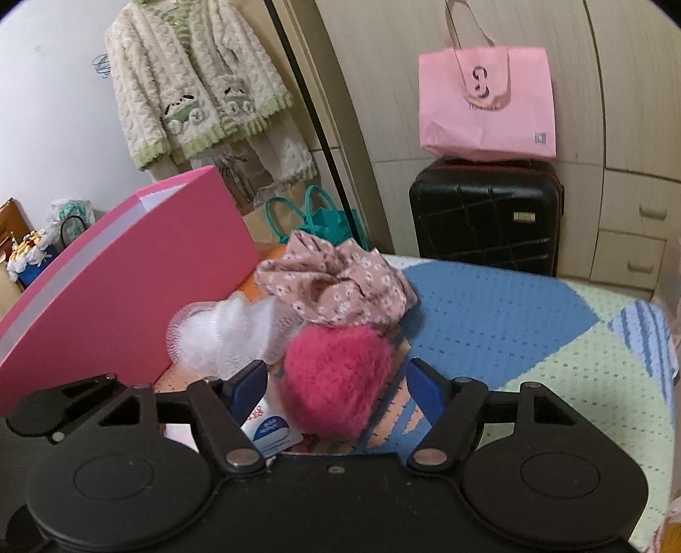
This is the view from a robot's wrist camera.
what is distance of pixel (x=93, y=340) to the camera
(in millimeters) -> 180
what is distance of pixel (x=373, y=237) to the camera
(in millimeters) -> 1213
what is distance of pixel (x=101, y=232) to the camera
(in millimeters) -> 326
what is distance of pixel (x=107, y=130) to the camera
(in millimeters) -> 1041
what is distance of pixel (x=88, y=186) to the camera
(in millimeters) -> 1064
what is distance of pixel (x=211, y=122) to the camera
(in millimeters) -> 812
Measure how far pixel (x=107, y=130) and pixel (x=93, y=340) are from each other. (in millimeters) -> 1464
